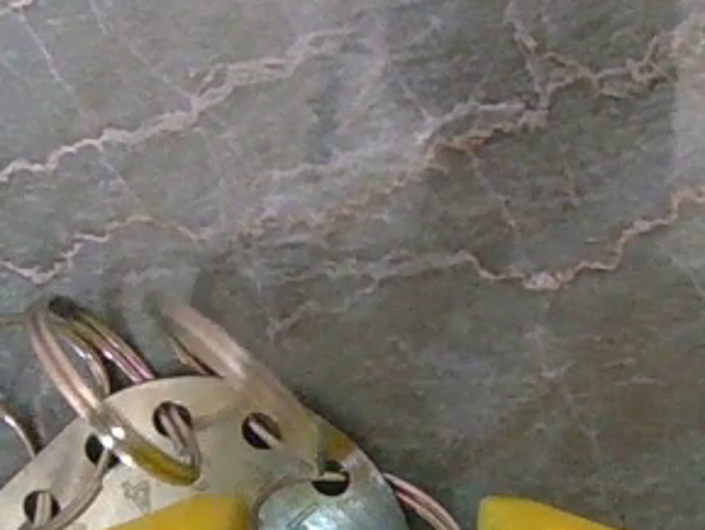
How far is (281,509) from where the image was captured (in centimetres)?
10.4

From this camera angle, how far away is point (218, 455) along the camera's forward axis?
104 mm

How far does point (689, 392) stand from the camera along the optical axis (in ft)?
0.309

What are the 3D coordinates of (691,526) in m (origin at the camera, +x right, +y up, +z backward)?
(0.034, -0.026, -0.097)

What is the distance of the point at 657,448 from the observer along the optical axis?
3.77 inches

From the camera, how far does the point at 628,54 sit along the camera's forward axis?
0.088m

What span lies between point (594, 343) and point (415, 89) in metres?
0.031

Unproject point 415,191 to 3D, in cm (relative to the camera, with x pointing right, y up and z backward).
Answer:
(0.6, 0.7, -9.4)

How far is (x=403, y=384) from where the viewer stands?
9.9 cm

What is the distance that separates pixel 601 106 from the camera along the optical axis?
90mm

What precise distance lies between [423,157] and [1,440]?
5.7 cm

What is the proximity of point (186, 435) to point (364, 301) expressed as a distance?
24 mm

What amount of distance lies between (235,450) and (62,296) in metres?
0.025

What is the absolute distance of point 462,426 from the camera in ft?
0.324

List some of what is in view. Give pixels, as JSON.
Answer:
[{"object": "keyring", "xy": [142, 465]}]
